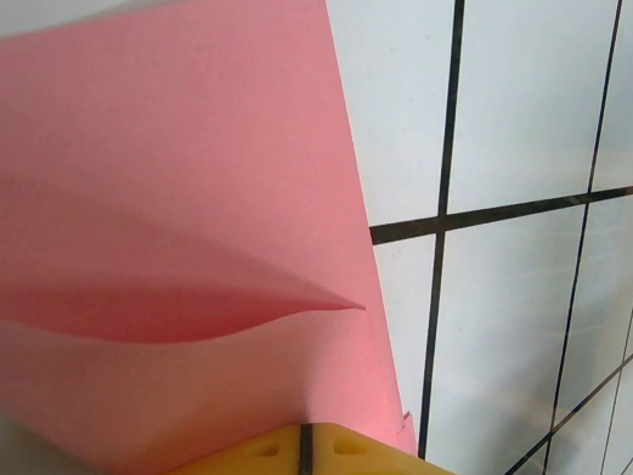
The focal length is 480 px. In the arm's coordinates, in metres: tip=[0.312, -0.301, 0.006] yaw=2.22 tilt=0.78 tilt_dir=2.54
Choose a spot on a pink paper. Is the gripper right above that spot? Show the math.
Pink paper: at (142, 194)
Spot straight below the gripper: (300, 442)
Gap right in the image ≈ -0.030 m
Gap up in the image ≈ 0.050 m
Image right, in the arm's axes = (cos(yaw), sin(yaw)) = (cos(2.22), sin(2.22)) = (-0.605, 0.797)
Image up, in the arm's axes = (-sin(yaw), cos(yaw)) = (-0.797, -0.605)
Move = gap right × image right + gap up × image up = -0.030 × (-0.605, 0.797) + 0.050 × (-0.797, -0.605) = (-0.022, -0.054) m
New position = tip + move = (0.312, -0.301) + (-0.022, -0.054) = (0.290, -0.355) m
Length of the move = √((-0.022)² + (-0.054)²) = 0.058 m
Lined up (within 0.02 m)? 0.058 ≥ 0.02, so no
